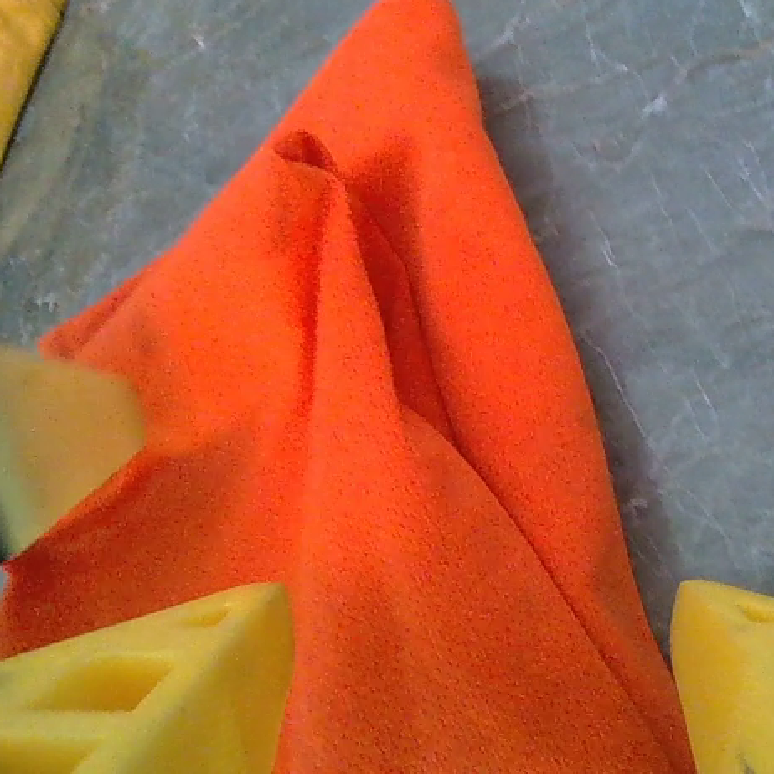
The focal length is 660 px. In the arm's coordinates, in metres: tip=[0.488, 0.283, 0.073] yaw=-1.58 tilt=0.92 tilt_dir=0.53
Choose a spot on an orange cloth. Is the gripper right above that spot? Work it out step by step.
Orange cloth: pixel (347, 354)
Going straight down, the gripper lands at: (590, 602)
Offset right in the image: about -0.046 m
Offset up in the image: about 0.053 m
Image right, in the arm's axes = (cos(yaw), sin(yaw)) = (cos(-1.58), sin(-1.58)) = (-0.009, -1.000)
Image up, in the arm's axes = (-sin(yaw), cos(yaw)) = (1.000, -0.009)
Move = offset right * image right + offset up * image up = -0.046 * (-0.009, -1.000) + 0.053 * (1.000, -0.009) = (0.053, 0.046) m
Target = tip + move = (0.488, 0.283) + (0.053, 0.046) = (0.541, 0.329) m
Length of the move = sqrt(0.053^2 + 0.046^2) = 0.070 m
Lined up (within 0.02 m)? 0.070 >= 0.02, so no
